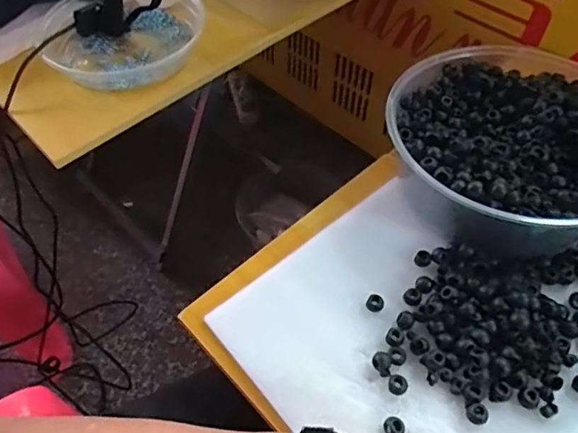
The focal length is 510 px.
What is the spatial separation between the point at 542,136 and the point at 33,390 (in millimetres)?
571

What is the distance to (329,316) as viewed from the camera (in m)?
0.503

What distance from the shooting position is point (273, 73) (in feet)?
5.385

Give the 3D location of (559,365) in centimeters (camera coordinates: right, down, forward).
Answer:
(22.8, 12.6, 45.8)

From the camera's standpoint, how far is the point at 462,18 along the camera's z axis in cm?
86.2

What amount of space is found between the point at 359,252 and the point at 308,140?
1.119 meters

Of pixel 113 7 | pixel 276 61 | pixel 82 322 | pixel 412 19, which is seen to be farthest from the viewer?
pixel 276 61

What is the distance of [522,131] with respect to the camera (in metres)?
0.558

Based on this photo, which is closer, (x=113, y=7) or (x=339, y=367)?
(x=339, y=367)

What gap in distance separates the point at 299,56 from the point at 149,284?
772mm

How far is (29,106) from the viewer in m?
0.708

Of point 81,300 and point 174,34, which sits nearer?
point 174,34

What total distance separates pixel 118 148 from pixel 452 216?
1.216m

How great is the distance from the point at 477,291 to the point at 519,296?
0.115ft

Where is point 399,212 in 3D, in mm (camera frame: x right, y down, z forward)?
(117, -5, 561)

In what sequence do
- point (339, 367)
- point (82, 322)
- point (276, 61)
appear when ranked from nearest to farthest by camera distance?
point (339, 367) → point (82, 322) → point (276, 61)

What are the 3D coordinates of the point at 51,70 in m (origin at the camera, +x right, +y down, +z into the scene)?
(-0.338, -0.207, 0.706)

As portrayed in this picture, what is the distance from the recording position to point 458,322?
0.477m

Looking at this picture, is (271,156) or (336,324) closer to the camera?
(336,324)

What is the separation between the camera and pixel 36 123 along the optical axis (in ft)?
2.305

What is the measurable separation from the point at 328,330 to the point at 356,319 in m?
0.029

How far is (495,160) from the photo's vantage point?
49.8 cm

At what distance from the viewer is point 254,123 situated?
172.1cm
